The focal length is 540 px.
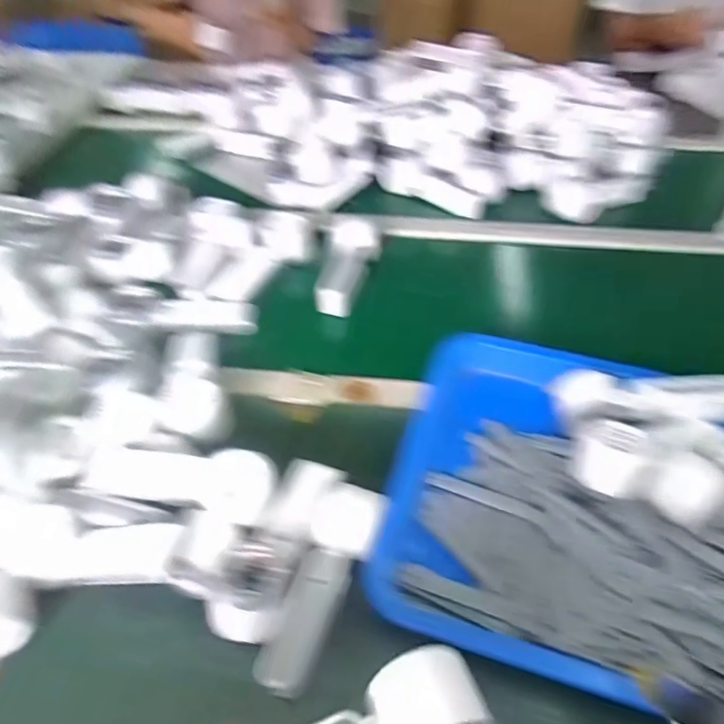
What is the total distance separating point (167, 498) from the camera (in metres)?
0.471

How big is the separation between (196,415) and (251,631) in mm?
236

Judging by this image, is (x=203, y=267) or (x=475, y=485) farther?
(x=203, y=267)

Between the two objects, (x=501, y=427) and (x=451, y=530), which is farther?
(x=501, y=427)

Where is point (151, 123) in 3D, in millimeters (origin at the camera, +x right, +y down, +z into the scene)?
(-475, -538, 1223)

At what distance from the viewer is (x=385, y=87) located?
925 mm

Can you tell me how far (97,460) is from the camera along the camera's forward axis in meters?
0.496

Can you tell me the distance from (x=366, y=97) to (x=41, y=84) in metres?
0.755

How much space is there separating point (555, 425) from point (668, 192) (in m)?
0.597

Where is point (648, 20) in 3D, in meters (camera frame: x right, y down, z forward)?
(0.788, -0.938, 1.490)

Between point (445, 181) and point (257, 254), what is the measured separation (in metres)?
0.361

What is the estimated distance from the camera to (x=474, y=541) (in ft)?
1.580

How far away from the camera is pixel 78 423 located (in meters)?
0.525

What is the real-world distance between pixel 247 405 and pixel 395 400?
0.528ft

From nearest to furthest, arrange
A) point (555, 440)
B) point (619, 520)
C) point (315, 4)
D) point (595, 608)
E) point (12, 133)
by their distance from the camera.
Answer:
1. point (595, 608)
2. point (619, 520)
3. point (555, 440)
4. point (12, 133)
5. point (315, 4)

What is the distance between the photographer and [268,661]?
1.302 feet

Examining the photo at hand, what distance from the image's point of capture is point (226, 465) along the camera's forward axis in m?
0.464

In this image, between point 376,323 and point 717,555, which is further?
point 376,323

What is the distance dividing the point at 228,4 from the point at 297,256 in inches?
45.50

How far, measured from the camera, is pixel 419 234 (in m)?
0.799

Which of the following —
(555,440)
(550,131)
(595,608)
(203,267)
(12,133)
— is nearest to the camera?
(595,608)

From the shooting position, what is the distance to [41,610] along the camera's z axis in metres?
0.445

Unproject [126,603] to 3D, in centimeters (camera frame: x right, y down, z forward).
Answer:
(-21.2, 21.8, 48.9)
